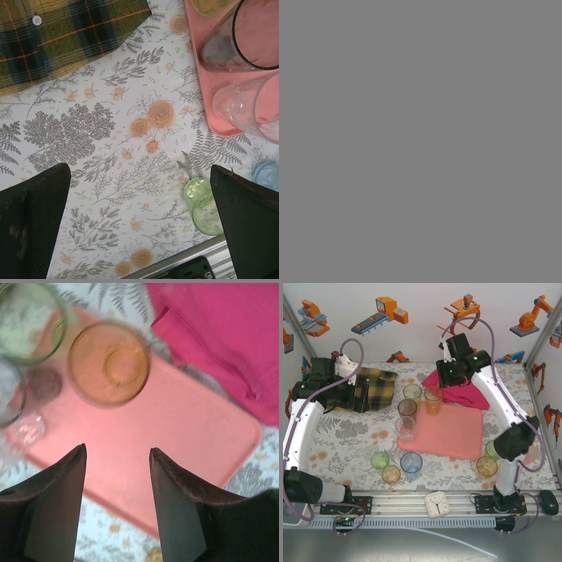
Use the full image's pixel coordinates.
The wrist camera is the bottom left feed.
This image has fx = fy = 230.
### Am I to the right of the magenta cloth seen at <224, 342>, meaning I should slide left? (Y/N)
N

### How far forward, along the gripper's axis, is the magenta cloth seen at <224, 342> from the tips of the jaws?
20.2 cm

